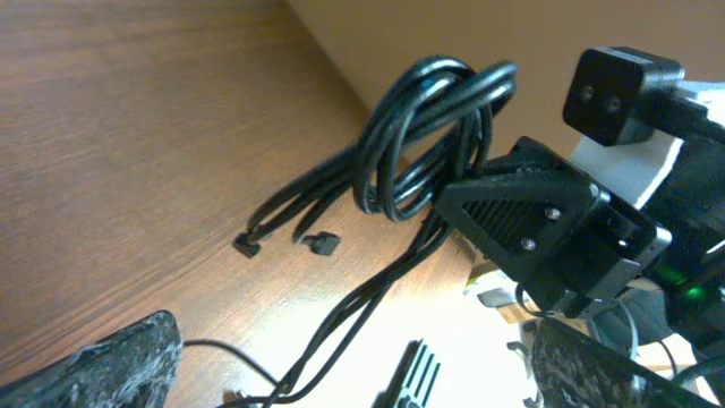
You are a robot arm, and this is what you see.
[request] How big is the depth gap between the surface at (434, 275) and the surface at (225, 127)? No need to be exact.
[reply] Just about 20 cm.
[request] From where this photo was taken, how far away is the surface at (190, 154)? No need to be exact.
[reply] 50 cm from the camera.
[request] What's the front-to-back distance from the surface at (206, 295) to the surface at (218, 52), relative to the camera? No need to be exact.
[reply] Approximately 19 cm.
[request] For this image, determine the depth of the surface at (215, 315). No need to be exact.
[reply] 43 cm or so.
